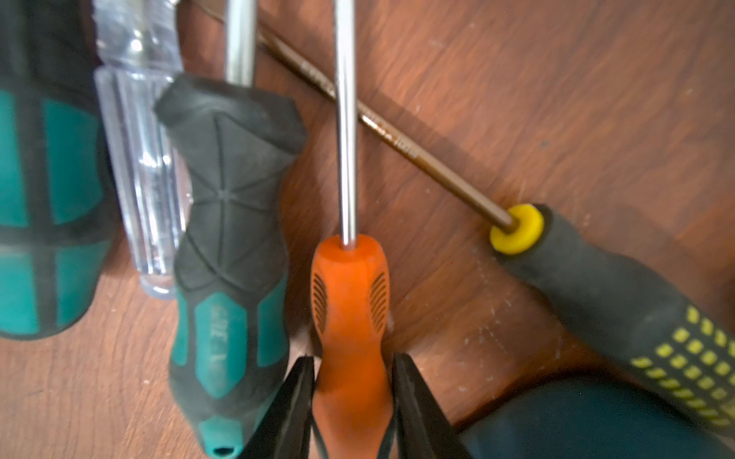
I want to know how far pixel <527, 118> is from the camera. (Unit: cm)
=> Pixel <527, 118> sits about 6.9cm away.
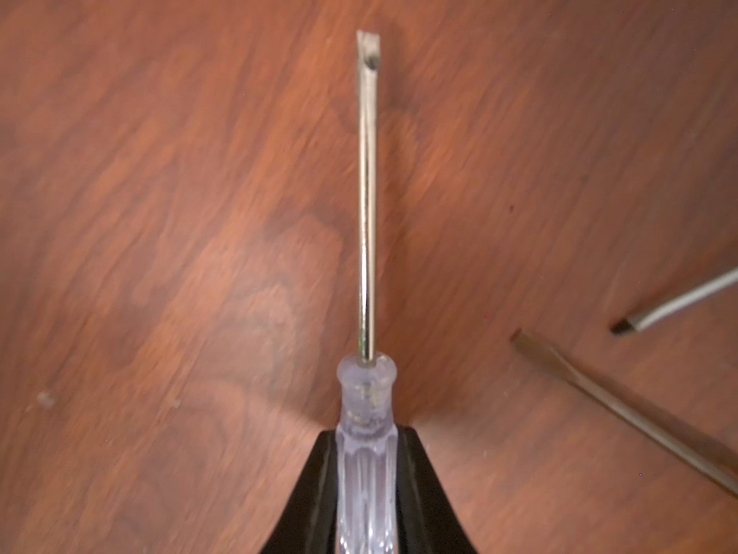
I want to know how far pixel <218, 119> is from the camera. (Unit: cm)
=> Pixel <218, 119> sits about 7.9cm away.
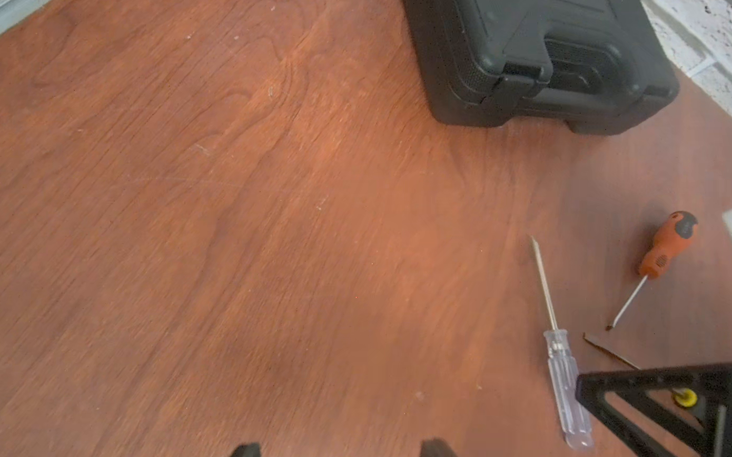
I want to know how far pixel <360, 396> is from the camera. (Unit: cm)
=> Pixel <360, 396> sits about 20.7cm away.
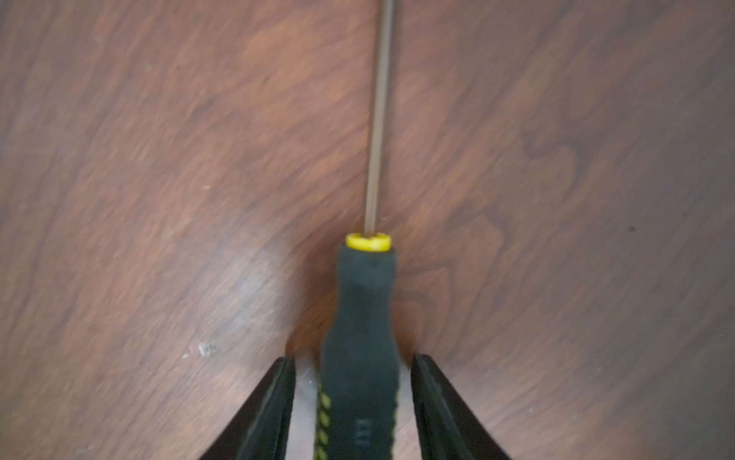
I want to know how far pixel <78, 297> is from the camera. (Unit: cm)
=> Pixel <78, 297> sits about 8.9cm away.
